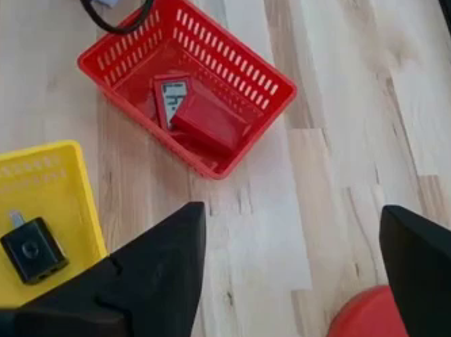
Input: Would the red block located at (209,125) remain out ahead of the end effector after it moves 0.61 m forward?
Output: No
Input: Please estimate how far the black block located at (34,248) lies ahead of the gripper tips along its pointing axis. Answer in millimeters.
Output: About 180 mm
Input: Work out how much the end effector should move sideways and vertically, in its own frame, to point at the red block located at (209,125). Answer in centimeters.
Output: 4.9 cm left, 6.2 cm down
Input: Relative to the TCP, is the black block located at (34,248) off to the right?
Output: No
